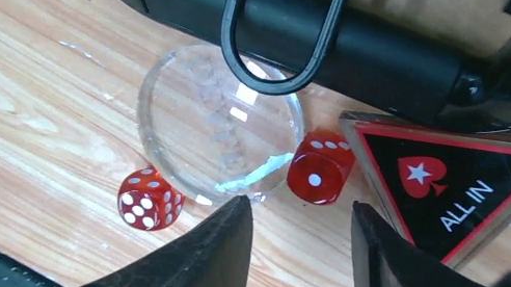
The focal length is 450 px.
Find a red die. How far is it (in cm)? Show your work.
Position in the image: (323, 161)
Opposite edges: (306, 200), (336, 133)
Span in the image = √((336 - 306)² + (200 - 133)²) = 73 px
Actual span ≈ 2.3 cm
Distance = focal length × actual span / span in the image = 450 × 2.3 / 73 = 14.2 cm
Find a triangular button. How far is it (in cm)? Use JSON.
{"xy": [455, 182], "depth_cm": 13.4}
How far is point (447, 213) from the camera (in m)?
0.140
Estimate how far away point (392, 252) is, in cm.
9.5
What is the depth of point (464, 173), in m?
0.132
